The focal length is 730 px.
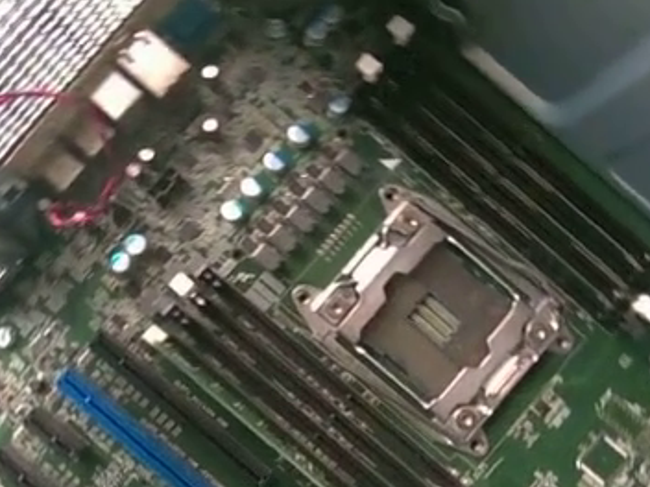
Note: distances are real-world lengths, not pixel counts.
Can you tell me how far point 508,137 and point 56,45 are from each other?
0.588ft

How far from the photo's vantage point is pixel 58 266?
298mm

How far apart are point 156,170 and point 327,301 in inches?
3.53

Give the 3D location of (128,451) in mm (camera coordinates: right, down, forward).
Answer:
(-81, 86, 292)

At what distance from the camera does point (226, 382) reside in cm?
29.3

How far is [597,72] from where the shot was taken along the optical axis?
0.26m

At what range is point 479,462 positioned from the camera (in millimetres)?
298

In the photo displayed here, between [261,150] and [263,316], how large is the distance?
7.0 centimetres

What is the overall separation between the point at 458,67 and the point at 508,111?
2.8 cm

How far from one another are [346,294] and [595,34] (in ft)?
0.43

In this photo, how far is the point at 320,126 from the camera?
0.31 m

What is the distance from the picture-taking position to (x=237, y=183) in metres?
0.30

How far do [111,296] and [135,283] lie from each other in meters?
0.01

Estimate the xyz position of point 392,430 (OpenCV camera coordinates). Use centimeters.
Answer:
(2.7, 7.6, 29.2)

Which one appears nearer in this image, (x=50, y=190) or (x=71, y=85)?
(x=71, y=85)

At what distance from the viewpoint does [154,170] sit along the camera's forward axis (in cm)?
30.3

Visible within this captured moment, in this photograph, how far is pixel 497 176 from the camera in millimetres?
309

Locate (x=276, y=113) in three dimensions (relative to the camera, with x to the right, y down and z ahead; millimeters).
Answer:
(-21, -54, 308)

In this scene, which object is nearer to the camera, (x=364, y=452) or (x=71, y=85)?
(x=71, y=85)

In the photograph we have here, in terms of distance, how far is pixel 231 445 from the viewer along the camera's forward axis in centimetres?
28.9

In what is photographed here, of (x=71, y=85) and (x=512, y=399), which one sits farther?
(x=512, y=399)
